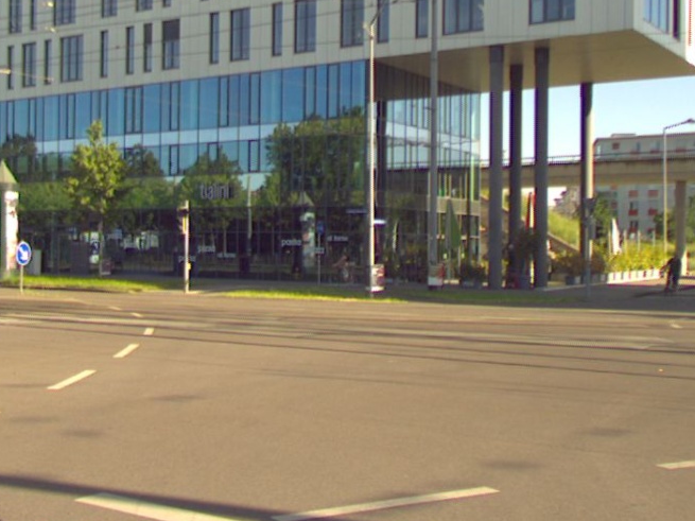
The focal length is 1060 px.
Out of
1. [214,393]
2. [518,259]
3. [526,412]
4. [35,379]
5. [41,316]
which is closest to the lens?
[526,412]

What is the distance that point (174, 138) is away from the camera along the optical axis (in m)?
57.9

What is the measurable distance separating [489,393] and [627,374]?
9.17 ft

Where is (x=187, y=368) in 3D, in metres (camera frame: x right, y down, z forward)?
(-1.89, 1.24, 12.35)

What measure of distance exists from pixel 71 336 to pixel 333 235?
36.7 meters

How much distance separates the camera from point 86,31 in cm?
6102

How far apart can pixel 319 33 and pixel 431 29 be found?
237 inches

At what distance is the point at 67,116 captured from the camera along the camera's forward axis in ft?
203

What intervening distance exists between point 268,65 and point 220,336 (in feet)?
130

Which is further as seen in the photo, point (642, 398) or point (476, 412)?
point (642, 398)

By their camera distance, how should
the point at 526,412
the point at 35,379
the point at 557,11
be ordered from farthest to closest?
the point at 557,11, the point at 35,379, the point at 526,412

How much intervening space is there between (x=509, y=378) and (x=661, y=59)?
4386cm

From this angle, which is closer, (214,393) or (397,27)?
(214,393)

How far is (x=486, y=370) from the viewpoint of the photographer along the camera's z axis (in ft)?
41.3

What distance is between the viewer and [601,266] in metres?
53.8

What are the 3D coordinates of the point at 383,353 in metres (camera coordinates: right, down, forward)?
(0.45, 1.20, 14.48)

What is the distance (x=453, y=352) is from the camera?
14769mm

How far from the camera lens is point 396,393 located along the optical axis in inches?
418

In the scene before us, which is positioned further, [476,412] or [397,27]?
[397,27]

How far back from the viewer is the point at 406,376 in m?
12.2

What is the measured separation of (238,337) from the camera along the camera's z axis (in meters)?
16.6

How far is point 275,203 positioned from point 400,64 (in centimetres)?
914

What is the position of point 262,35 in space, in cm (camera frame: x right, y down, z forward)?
(-445, -1137, 5476)
